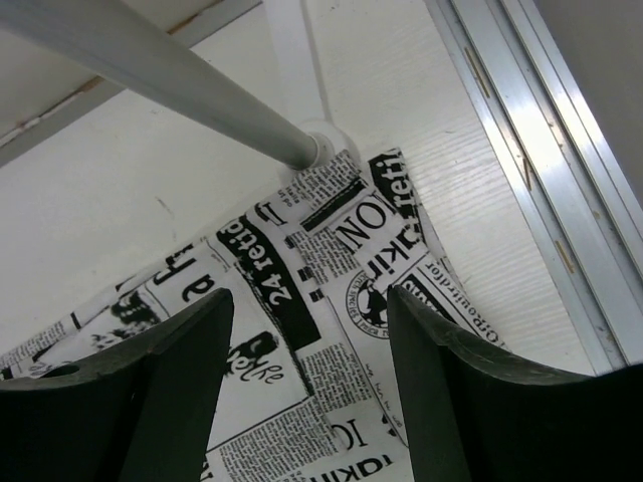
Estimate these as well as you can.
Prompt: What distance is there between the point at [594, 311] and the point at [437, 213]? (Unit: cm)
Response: Close to 11.8cm.

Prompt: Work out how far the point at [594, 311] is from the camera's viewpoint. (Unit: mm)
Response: 254mm or so.

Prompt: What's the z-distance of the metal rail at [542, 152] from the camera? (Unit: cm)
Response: Approximately 26.6cm.

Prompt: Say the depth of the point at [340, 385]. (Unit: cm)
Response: The point at [340, 385] sits about 26.2cm away.

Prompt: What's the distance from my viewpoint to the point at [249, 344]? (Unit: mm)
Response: Depth: 285mm.

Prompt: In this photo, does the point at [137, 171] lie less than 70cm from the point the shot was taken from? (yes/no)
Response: Yes

